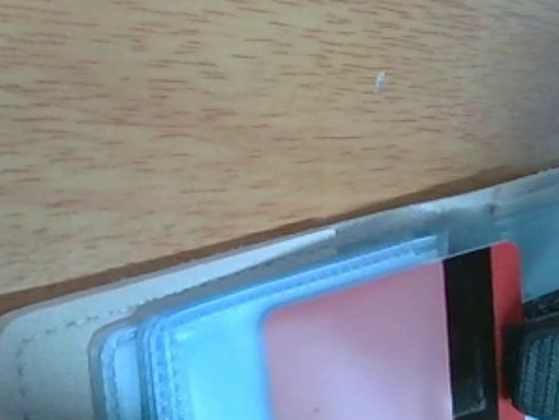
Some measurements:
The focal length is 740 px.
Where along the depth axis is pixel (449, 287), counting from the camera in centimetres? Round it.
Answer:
12 cm
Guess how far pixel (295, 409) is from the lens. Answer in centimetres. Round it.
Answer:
11 cm
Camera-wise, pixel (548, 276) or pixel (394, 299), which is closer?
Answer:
pixel (394, 299)
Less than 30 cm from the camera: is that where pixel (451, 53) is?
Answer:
yes
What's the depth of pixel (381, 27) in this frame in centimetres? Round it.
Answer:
12 cm
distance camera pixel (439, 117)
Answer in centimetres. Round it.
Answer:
14 cm
